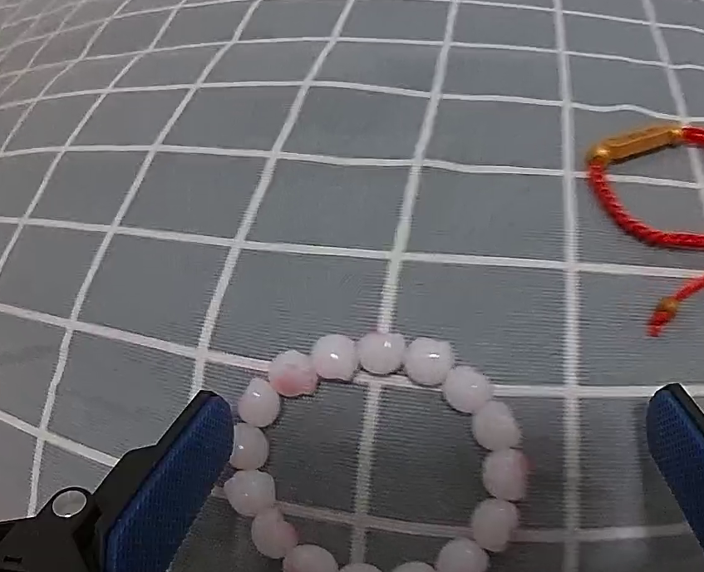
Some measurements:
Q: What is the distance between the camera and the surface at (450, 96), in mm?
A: 178 mm.
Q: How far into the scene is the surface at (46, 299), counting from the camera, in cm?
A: 15.6 cm.
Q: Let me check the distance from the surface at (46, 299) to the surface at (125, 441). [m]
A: 0.063 m.
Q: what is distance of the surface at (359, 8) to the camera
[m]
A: 0.216 m.
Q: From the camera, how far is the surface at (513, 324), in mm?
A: 131 mm.
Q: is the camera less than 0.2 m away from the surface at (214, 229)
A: Yes.
